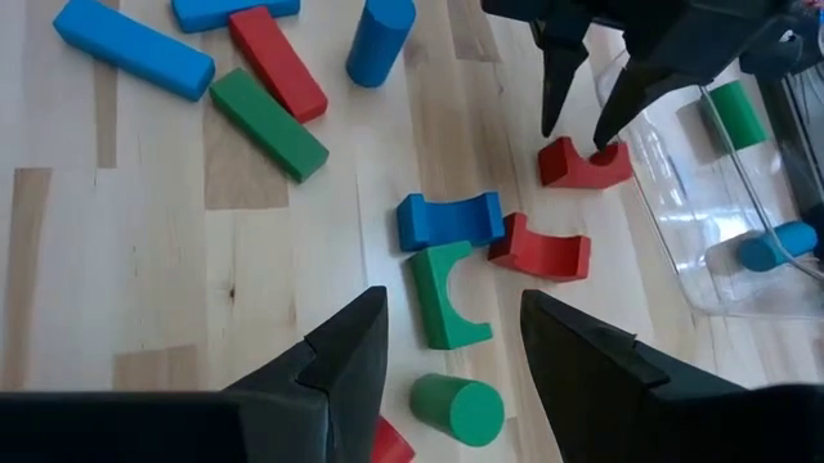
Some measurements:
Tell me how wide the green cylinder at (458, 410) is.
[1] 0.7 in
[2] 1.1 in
[2] 1.1 in
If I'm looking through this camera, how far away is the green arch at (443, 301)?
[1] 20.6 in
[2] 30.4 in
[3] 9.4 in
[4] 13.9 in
[3] 9.4 in
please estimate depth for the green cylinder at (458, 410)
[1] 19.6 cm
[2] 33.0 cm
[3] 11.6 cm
[1] 19.6 cm
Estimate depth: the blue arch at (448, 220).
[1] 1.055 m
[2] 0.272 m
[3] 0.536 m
[2] 0.272 m
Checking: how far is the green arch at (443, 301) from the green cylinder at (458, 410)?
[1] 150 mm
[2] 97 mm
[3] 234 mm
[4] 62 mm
[4] 62 mm
